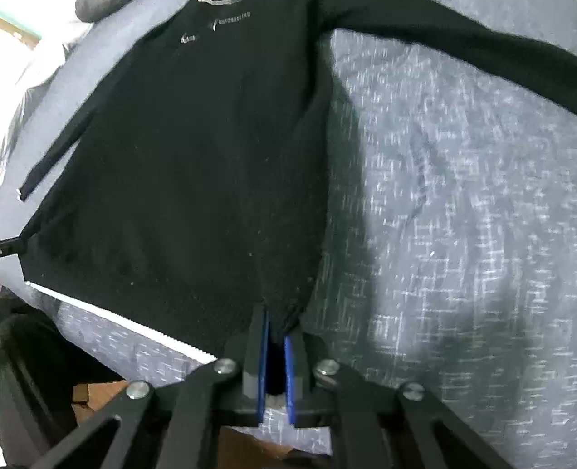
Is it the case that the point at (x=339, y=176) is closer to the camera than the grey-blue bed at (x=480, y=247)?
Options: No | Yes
No

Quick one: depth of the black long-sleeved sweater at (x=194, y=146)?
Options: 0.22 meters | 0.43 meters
0.22 meters

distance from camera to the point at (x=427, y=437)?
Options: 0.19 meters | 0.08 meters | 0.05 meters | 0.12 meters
0.05 meters

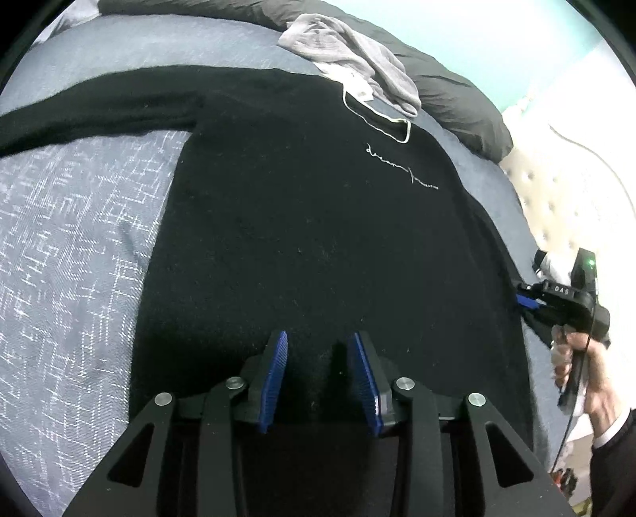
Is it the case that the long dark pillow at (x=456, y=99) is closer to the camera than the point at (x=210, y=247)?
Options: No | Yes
No

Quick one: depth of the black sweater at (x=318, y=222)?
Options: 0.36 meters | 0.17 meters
0.17 meters

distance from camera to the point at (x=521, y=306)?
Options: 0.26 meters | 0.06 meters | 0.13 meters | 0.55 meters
0.26 meters

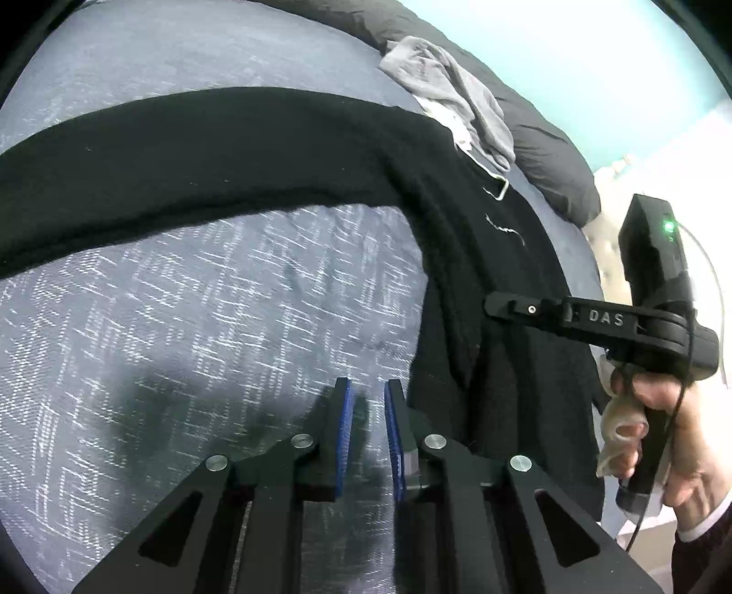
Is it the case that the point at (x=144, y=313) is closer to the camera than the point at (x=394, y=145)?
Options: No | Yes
Yes

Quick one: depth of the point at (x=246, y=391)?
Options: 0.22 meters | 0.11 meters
0.11 meters

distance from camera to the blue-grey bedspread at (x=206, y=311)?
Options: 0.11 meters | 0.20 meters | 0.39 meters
0.11 meters

